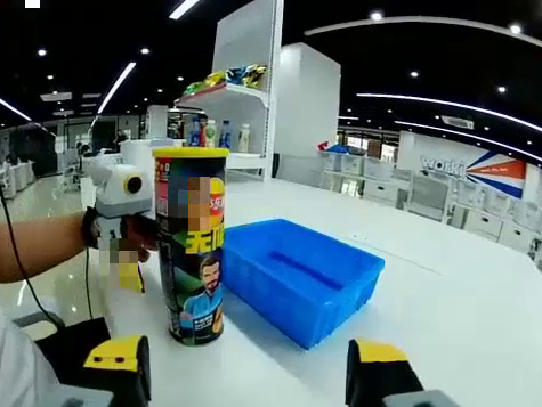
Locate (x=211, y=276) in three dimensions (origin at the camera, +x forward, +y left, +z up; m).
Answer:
(0.206, 0.053, -0.066)

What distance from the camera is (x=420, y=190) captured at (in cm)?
207.1

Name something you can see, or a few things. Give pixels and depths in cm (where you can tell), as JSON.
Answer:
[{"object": "broad white table", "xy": [467, 304]}, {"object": "tall white shelf", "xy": [239, 92], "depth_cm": 117.7}]

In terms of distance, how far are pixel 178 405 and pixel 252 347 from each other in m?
0.111

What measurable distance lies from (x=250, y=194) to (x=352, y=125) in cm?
571.4

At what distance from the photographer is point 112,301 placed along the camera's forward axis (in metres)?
0.264

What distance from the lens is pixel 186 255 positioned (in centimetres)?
18.8

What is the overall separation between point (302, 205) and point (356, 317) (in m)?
0.644

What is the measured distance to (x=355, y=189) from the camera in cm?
273.7

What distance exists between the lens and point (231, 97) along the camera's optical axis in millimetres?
1267

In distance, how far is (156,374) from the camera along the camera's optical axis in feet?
0.566

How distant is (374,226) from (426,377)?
59.6cm

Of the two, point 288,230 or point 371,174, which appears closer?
point 288,230

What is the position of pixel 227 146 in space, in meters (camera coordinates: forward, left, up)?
(1.510, 0.274, 0.372)

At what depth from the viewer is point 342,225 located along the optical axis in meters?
0.726

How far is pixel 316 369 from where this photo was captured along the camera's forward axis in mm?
207

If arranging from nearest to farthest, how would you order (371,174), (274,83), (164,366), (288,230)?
(164,366), (288,230), (274,83), (371,174)

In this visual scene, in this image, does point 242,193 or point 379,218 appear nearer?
point 379,218
